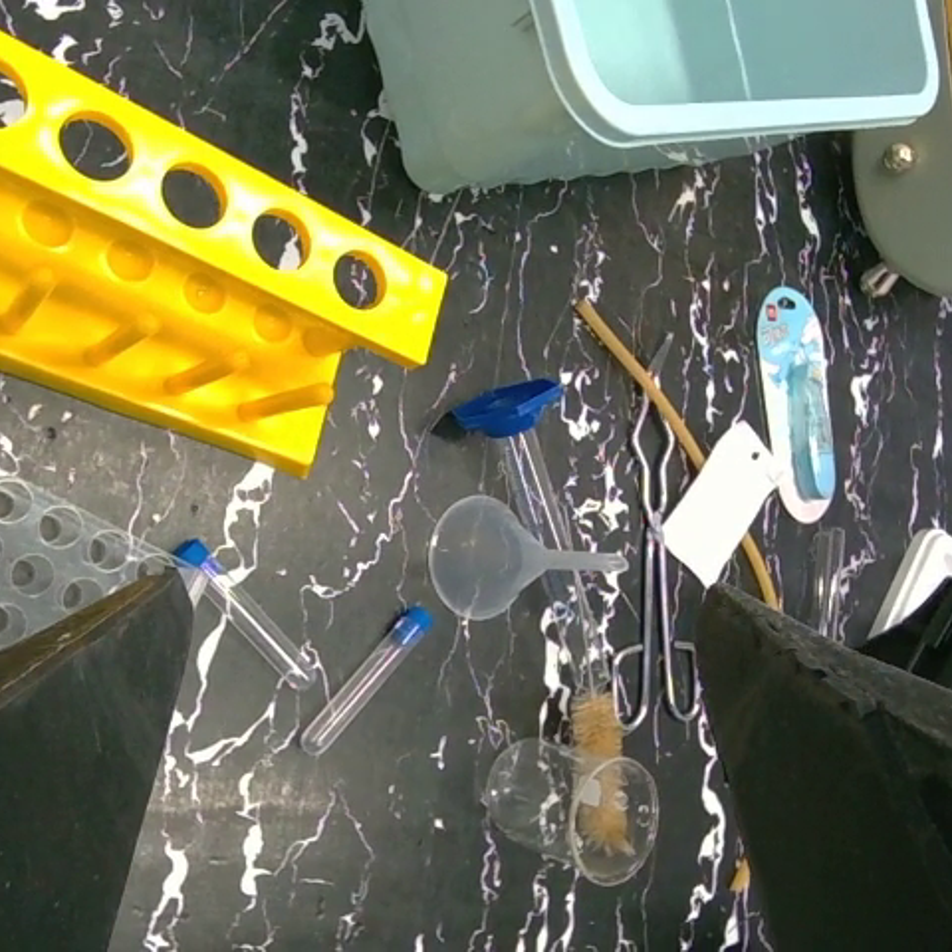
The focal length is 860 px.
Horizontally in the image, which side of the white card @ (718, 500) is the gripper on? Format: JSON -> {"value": "left"}
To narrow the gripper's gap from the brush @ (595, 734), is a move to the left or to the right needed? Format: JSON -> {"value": "right"}
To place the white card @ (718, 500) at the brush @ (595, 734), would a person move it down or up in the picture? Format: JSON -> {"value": "down"}
